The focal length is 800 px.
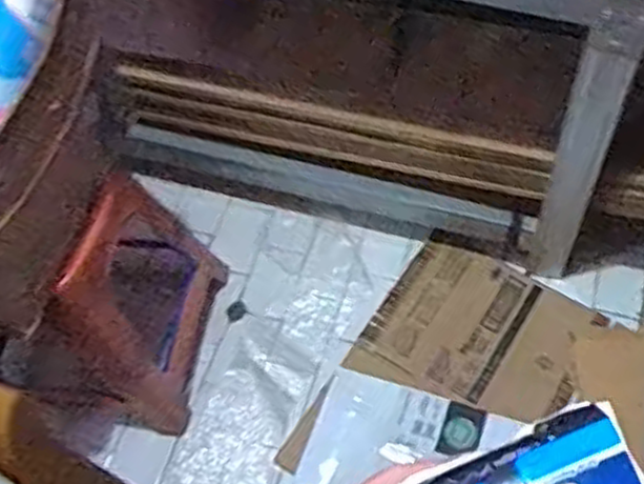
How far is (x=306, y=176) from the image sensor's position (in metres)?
1.655

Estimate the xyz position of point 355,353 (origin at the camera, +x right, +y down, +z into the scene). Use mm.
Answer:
(71, 207, 1517)

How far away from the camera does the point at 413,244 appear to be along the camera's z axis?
1.594 meters

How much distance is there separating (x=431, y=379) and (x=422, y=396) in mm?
34

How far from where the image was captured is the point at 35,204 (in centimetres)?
100.9

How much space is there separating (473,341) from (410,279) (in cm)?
18.0

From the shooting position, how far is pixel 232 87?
142.4 cm

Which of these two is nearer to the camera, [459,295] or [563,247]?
[563,247]

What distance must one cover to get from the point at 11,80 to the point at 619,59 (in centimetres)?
71.1

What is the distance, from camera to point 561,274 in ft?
5.023

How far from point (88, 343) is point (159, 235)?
219 millimetres

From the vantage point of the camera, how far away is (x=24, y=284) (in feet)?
3.567

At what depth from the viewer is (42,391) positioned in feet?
4.875

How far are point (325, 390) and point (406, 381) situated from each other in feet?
0.484

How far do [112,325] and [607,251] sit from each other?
3.019 ft

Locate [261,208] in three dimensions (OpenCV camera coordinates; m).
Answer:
(-0.113, -0.068, 1.678)

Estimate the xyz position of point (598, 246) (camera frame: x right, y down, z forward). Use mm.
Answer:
(546, 12, 1503)

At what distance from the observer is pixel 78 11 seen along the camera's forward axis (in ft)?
3.376

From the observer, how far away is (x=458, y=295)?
5.044ft
